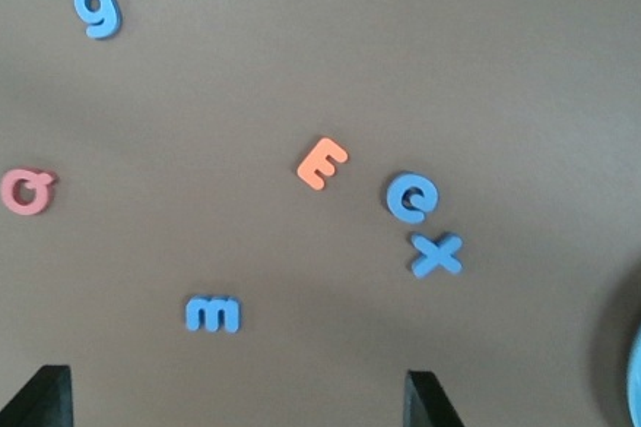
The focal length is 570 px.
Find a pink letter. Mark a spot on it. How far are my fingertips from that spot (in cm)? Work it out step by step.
Where the fingertips would meet: at (239, 397), depth ≈ 16.4 cm
Pink letter: at (27, 189), depth ≈ 39.1 cm
Forward = object depth - fingertip depth = 39.1 - 16.4 = 22.7 cm
Right of the fingertips ≈ -16.1 cm
Down from the fingertips ≈ -5.8 cm
Distance = √(forward² + right² + down²) = √(22.7² + (-16.1)² + (-5.8)²) = 28.4 cm
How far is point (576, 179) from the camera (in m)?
0.370
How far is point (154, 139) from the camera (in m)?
0.379
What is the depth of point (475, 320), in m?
0.396
